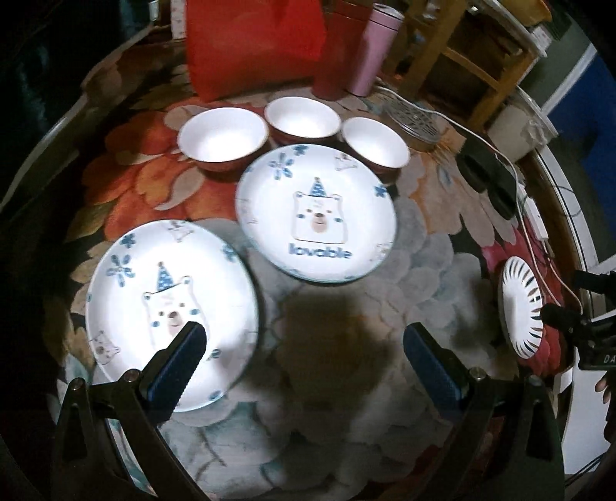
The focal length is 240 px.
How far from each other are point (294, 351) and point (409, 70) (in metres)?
0.648

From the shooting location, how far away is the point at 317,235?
0.905 ft

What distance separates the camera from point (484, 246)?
354mm

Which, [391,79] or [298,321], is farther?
[391,79]

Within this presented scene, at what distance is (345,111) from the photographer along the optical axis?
1.329 ft

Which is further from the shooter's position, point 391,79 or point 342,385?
point 391,79

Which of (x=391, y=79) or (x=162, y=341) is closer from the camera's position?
(x=162, y=341)

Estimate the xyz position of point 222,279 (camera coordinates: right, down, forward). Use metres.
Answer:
(-0.085, 0.023, 0.225)

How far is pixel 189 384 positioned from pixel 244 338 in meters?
0.077

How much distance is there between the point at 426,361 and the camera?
82mm

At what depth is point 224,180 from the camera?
28.6 centimetres

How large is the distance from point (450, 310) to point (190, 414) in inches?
13.71

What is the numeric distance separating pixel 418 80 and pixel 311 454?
0.739m

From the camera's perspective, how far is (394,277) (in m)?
0.287

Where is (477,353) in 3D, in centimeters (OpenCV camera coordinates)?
(25.8, 14.7, 27.0)

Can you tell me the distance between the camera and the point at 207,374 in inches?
7.59

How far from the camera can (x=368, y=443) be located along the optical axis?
202 mm
